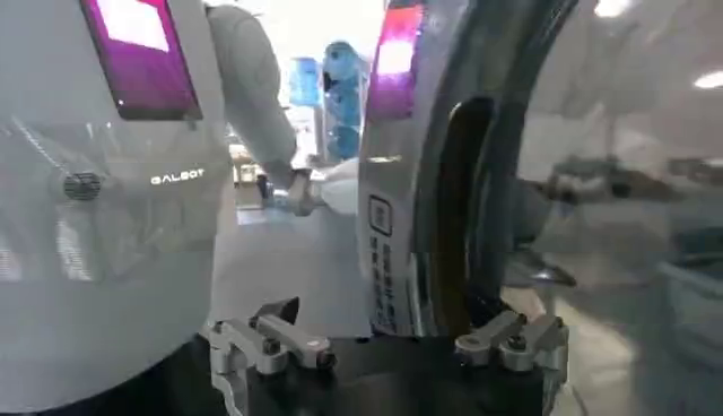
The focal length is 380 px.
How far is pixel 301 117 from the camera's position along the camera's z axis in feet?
12.174

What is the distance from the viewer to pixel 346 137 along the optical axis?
11.841 feet

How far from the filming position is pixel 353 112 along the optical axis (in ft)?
11.745

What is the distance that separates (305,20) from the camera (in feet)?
12.277

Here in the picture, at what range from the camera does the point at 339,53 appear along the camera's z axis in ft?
11.536

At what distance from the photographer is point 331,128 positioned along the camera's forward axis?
3.629m

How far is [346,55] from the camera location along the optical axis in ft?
11.513

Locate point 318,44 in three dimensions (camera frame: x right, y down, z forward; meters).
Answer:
(-0.480, -1.707, 3.743)

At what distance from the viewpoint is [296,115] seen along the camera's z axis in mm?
3715

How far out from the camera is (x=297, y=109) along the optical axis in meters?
3.704
